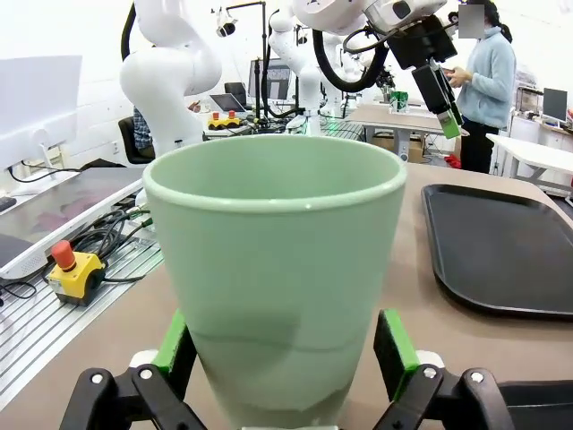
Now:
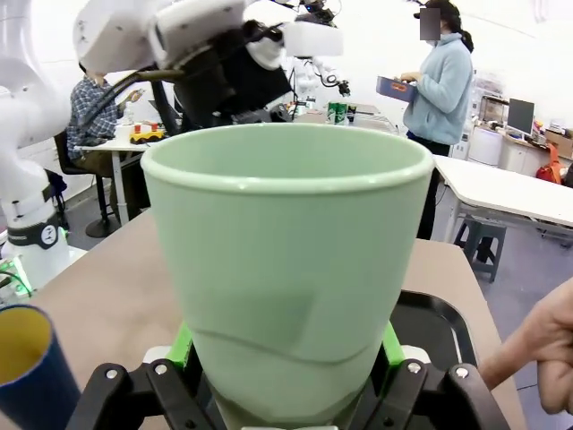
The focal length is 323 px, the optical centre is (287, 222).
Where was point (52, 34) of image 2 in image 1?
[108, 32]
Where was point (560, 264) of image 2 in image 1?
out of view
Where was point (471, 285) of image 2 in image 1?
[550, 201]
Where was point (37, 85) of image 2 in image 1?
[197, 43]
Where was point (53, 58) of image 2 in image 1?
[110, 56]
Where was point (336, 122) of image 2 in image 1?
[398, 108]
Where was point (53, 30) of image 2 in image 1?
[108, 29]
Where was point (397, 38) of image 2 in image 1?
hidden
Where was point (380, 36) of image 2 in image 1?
hidden
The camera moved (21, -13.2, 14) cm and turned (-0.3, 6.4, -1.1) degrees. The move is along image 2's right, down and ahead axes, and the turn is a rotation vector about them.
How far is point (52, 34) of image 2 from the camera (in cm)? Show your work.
In image 1: (108, 32)
Lens distortion: too large to triangulate
Estimated depth ≈ 189.8 cm
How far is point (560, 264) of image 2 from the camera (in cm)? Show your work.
In image 1: out of view, so can't triangulate
Estimated depth ≈ 221.5 cm
